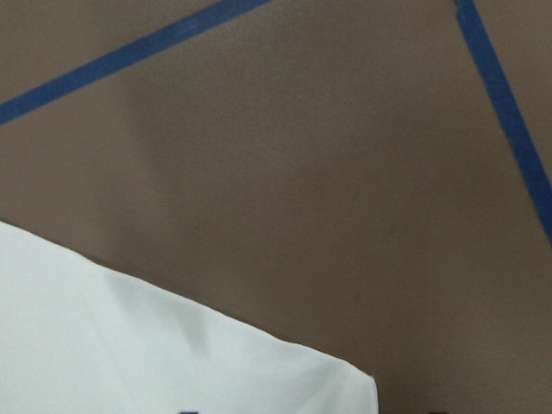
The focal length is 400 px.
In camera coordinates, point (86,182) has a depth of 20 cm.
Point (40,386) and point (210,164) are 15 cm apart.
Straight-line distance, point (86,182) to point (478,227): 19 cm.
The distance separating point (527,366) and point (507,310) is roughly 3 cm.
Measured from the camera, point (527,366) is 18 cm away.
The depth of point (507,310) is 18 cm.
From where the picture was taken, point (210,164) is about 19 cm away.
